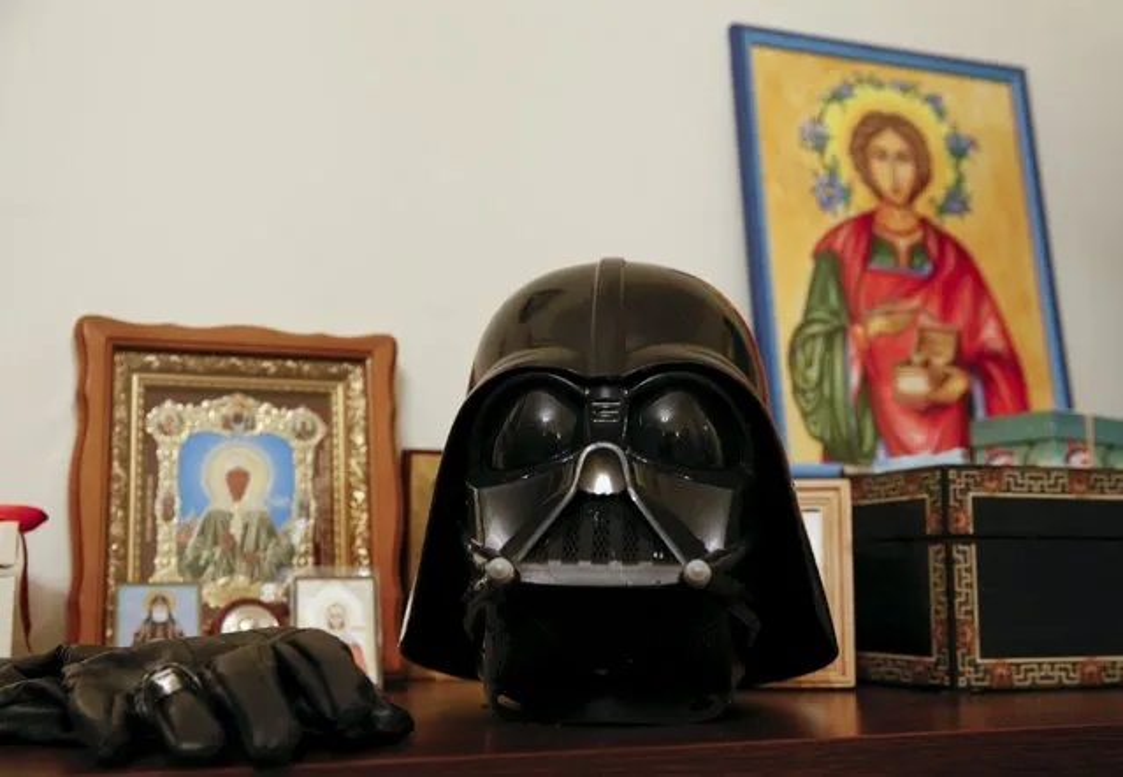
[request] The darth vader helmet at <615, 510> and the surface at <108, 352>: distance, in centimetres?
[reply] 48 centimetres
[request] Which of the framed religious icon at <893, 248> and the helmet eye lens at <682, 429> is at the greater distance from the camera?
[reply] The framed religious icon
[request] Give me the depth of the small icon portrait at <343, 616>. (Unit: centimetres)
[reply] 144 centimetres
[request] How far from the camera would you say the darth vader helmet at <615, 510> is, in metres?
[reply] 1.19 metres
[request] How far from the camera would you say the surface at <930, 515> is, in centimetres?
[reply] 143 centimetres
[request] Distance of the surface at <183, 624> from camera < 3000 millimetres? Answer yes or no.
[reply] Yes
